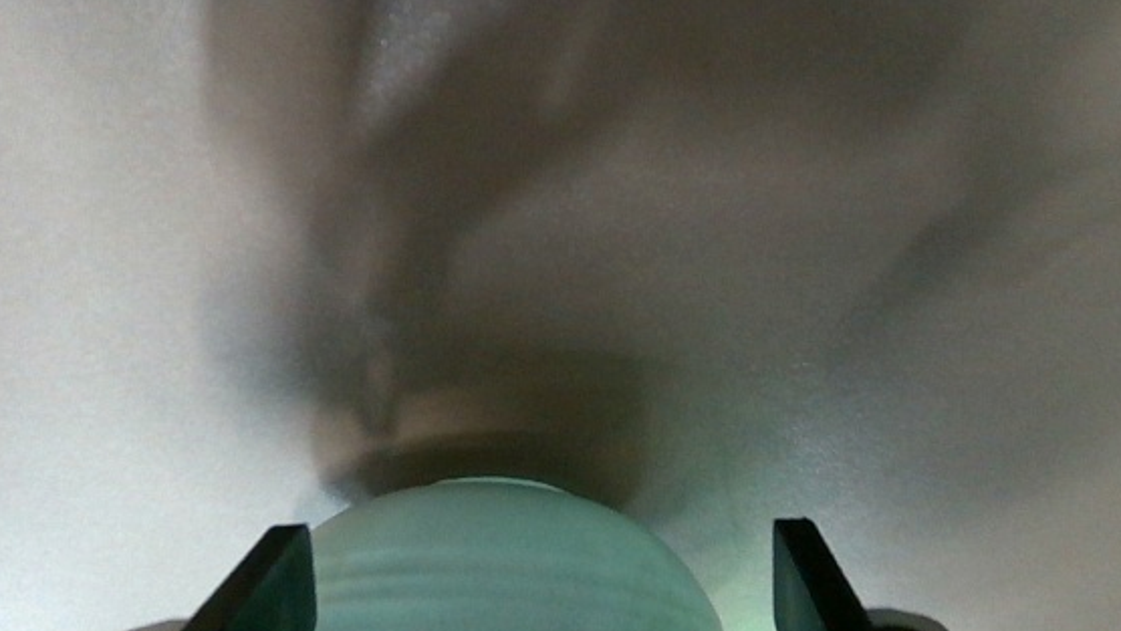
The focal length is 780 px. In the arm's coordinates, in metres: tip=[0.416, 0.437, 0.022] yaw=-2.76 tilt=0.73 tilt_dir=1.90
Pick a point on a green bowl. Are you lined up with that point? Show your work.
Green bowl: pixel (492, 607)
Going straight down, the gripper lands at: (546, 529)
Offset right in the picture ≈ -0.008 m
Offset up in the picture ≈ 0.003 m
Picture right, in the arm's axes = (cos(yaw), sin(yaw)) = (cos(-2.76), sin(-2.76)) = (-0.928, -0.372)
Picture up, in the arm's axes = (-sin(yaw), cos(yaw)) = (0.372, -0.928)
Move = offset right * picture right + offset up * picture up = -0.008 * (-0.928, -0.372) + 0.003 * (0.372, -0.928) = (0.009, 0.000) m
New position = tip + move = (0.416, 0.437) + (0.009, 0.000) = (0.425, 0.437) m
Length of the move = sqrt(0.009^2 + 0.000^2) = 0.009 m
Lined up (within 0.02 m)? 0.009 < 0.02, so yes
